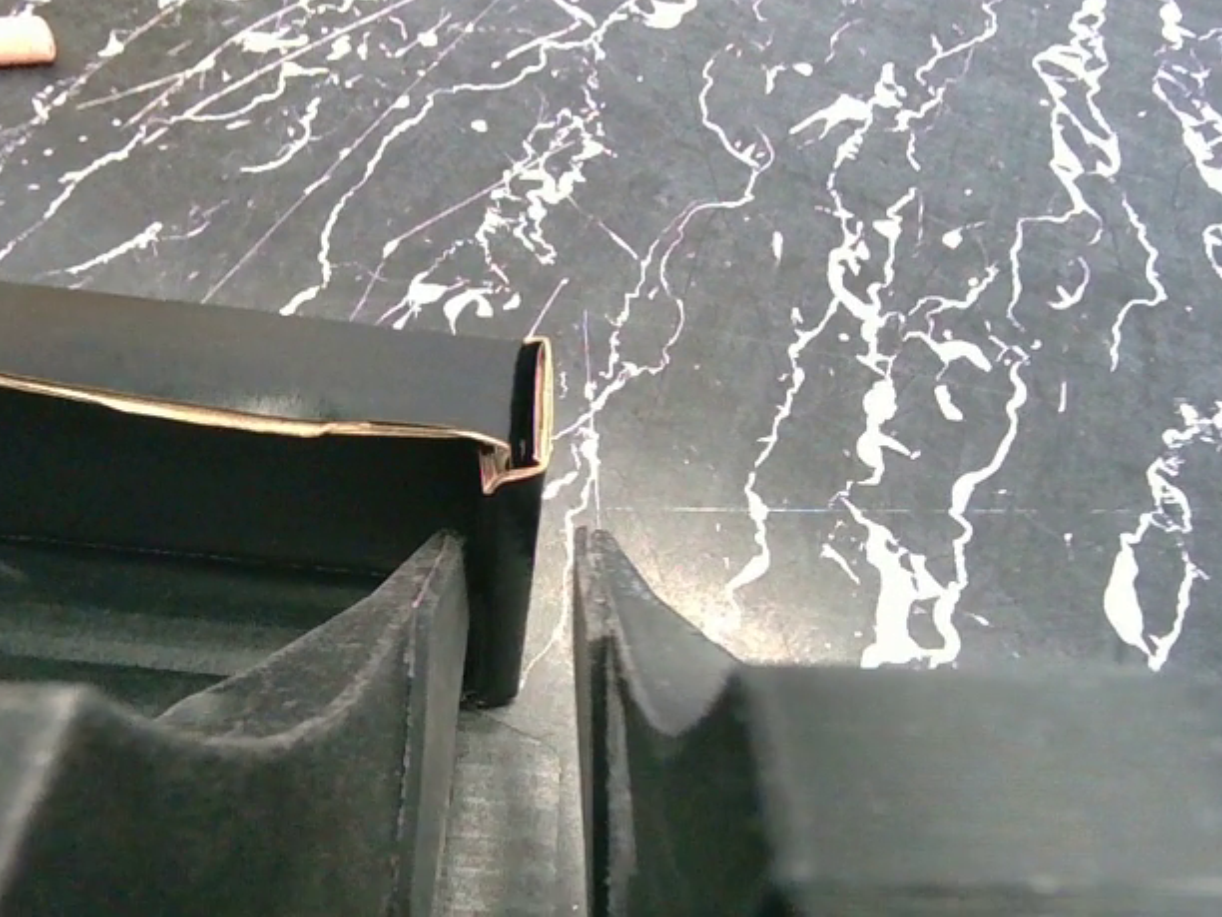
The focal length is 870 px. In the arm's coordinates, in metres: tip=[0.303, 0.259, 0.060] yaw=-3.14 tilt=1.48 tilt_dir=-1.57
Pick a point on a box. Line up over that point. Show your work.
Box: at (44, 472)
Going straight down, the gripper lands at: (515, 548)
Error right in the image ~ -0.083 m
Error up in the image ~ 0.013 m
Image right, in the arm's axes = (cos(yaw), sin(yaw)) = (cos(-3.14), sin(-3.14)) = (-1.000, -0.002)
Image up, in the arm's axes = (-sin(yaw), cos(yaw)) = (0.002, -1.000)
Move = error right * image right + error up * image up = -0.083 * (-1.000, -0.002) + 0.013 * (0.002, -1.000) = (0.083, -0.013) m
Target = tip + move = (0.303, 0.259) + (0.083, -0.013) = (0.386, 0.246) m
Distance to move = sqrt(0.083**2 + (-0.013)**2) = 0.084 m
Lined up before moving (within 0.02 m)? 0.084 >= 0.02, so no
